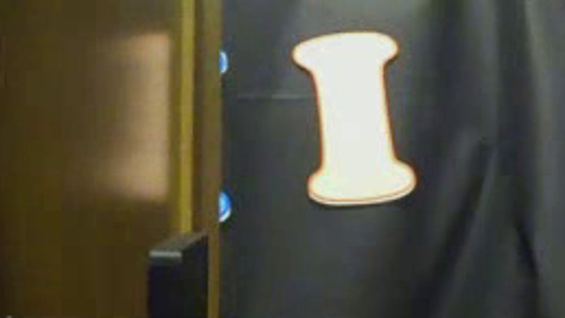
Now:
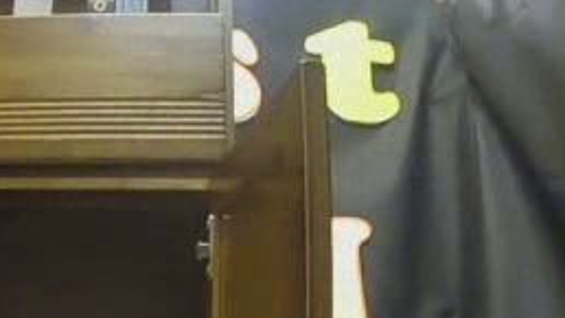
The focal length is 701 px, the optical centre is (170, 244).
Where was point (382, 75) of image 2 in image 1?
out of view
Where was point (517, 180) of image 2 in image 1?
out of view
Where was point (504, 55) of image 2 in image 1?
out of view
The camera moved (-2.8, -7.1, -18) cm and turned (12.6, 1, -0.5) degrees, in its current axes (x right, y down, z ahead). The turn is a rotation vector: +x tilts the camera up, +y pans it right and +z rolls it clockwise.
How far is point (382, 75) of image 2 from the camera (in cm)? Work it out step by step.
Same point in image 1: out of view, so can't triangulate
Depth by eye ≈ 147.5 cm
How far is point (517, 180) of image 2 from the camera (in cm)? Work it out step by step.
Same point in image 1: out of view, so can't triangulate
Depth by eye ≈ 119.4 cm
